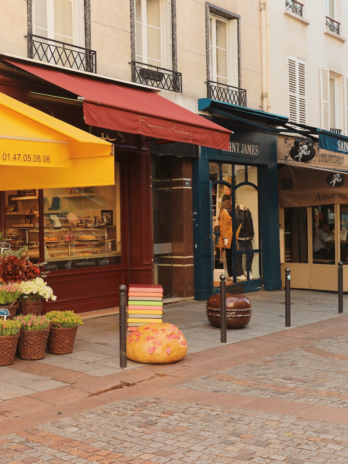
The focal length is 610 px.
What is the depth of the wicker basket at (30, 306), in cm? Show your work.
Endpoints: (18, 305), (42, 305)
Actual size ≈ 31.6 cm
Apparent size = 42 - 18 = 24 px
Depth = focal length · actual size / apparent size = 610 · 31.6 / 24 = 803.2 cm
